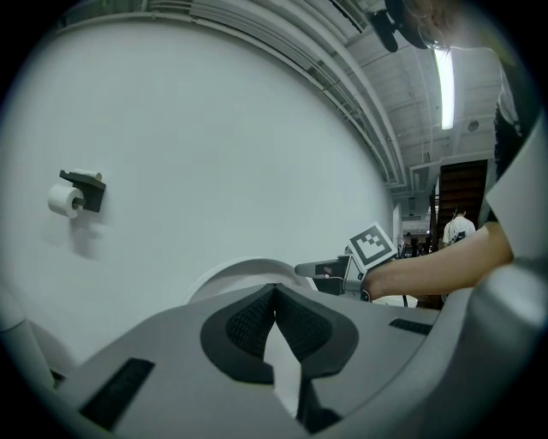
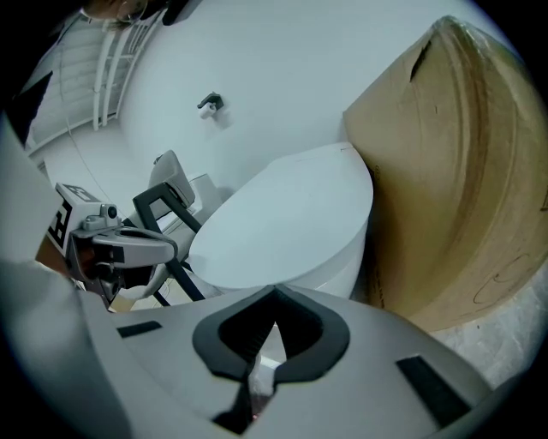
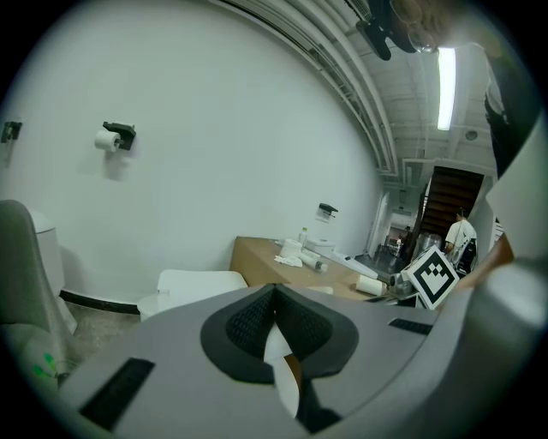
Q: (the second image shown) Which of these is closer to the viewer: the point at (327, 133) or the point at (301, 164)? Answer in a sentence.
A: The point at (301, 164) is nearer the lens.
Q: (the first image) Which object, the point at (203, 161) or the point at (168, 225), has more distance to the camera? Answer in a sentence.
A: It's the point at (203, 161).
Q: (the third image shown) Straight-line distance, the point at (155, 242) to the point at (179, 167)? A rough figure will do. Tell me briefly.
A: Looks like 43 cm.
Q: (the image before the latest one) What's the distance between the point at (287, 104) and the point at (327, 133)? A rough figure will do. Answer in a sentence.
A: They're about 29 cm apart.
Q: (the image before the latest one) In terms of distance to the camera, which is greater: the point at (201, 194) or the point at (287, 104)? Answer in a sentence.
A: The point at (201, 194) is farther.
